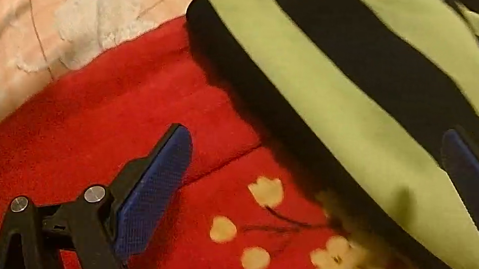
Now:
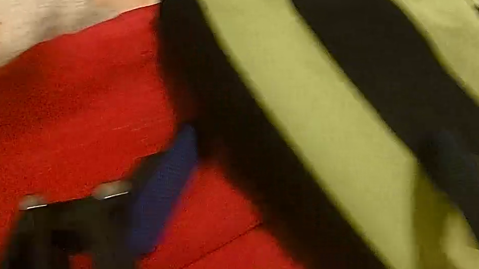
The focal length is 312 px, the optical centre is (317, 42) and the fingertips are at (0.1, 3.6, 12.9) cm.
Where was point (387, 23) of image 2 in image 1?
[352, 10]
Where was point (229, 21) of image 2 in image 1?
[234, 17]
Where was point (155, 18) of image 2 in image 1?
[185, 22]
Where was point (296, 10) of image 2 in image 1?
[280, 7]
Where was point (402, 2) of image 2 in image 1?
out of view
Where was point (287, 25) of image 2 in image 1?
[277, 18]
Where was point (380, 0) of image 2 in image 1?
out of view
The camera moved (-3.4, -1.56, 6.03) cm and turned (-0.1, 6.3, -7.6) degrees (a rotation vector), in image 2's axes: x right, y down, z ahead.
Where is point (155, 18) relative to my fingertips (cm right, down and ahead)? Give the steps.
In image 1: (185, 22)
Lens distortion: significant, but it mostly cancels in the depth
Corrected for the turn = (185, 22) rotated by (0.1, -6.3, 7.6) degrees = (147, 0)
Shift in y = 0 - 18 = -18 px
Pixels from centre = 0 - 42 = -42 px
Depth = (focal length * move down - pixels from centre * move ahead) / shift = (312 * (-1.56) - (-42) * 6.03) / (-18) = (-486.72 - (-253.26)) / (-18) = -233.46 / (-18) = 13.0 cm
Right of the camera ~ -7.5 cm
Down from the camera ~ -1.2 cm
From the fingertips = (right, down, depth) - fingertips = (-7.5, -1.2, 13.0) - (0.1, 3.6, 12.9) = (-7.6, -4.8, 0.1) cm
Would closing now pinch that exact spot? no
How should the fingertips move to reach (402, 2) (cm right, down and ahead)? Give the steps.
In image 1: out of view, so can't triangulate
Depth ~ 13.9 cm
Right of the camera ~ 3.9 cm
Down from the camera ~ -1.9 cm
From the fingertips = (right, down, depth) - fingertips = (3.9, -1.9, 13.9) - (0.1, 3.6, 12.9) = (3.8, -5.5, 1.0) cm
Would closing now pinch that exact spot? no
